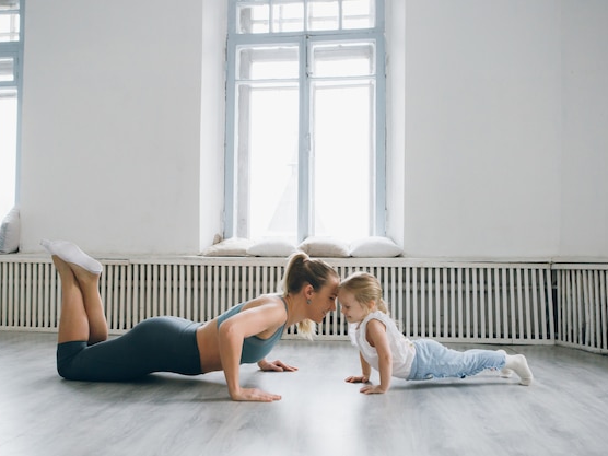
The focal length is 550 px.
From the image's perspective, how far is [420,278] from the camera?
3823mm

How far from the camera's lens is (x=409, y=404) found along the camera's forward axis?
7.36 ft

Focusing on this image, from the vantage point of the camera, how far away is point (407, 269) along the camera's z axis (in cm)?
379

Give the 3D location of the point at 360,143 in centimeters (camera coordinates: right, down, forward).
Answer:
(47, -70, 460)

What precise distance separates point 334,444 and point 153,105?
3.18m

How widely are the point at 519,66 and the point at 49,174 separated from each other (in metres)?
3.60

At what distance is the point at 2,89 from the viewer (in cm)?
479

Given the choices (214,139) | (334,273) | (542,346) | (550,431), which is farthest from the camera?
(214,139)

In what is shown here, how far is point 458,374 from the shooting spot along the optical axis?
260 cm

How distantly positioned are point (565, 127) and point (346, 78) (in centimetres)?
170

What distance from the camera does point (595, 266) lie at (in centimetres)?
343

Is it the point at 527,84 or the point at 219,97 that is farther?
the point at 219,97

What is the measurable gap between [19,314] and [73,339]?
6.26ft

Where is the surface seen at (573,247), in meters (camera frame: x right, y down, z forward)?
(1.81, 0.13, 3.74)

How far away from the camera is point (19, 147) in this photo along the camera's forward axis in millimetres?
4746

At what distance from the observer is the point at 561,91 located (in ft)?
12.5

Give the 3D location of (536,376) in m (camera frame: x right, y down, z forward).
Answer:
(1.15, 0.74, 2.75)

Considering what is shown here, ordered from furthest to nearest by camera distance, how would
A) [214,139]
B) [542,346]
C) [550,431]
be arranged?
1. [214,139]
2. [542,346]
3. [550,431]

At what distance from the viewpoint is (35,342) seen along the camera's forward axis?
3.61 m

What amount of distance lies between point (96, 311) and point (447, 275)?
2300mm

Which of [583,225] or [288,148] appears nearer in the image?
[583,225]

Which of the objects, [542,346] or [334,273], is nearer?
[334,273]

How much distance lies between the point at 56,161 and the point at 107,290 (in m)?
1.13
